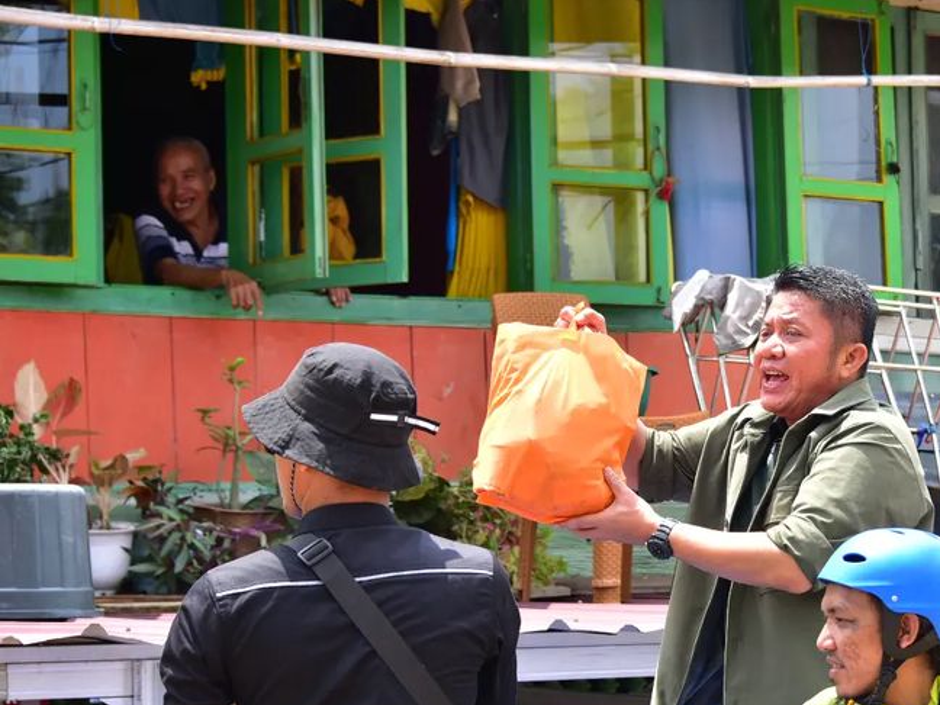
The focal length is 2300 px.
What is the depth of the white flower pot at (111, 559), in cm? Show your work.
Edge pixels: (111, 527), (111, 594)
True size ≈ 22.4 cm
Size in the image = 594 − 527 = 67 px
Distance from the camera = focal length × true size / size in the image = 2300 × 22.4 / 67 = 769.0 cm
